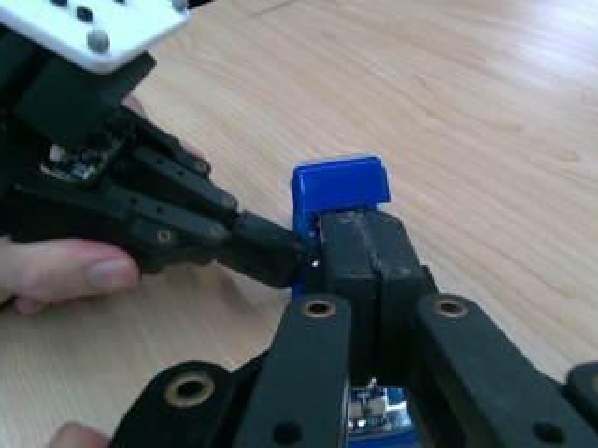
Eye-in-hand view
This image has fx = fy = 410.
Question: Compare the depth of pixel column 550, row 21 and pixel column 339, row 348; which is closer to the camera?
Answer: Pixel column 339, row 348.

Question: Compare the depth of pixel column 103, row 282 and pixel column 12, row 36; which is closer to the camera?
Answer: Pixel column 12, row 36.

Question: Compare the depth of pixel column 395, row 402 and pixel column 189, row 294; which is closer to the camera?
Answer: Pixel column 395, row 402.

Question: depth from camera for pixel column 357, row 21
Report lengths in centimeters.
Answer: 39.8 cm.

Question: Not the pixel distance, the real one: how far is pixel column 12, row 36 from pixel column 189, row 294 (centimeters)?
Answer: 13.3 cm.

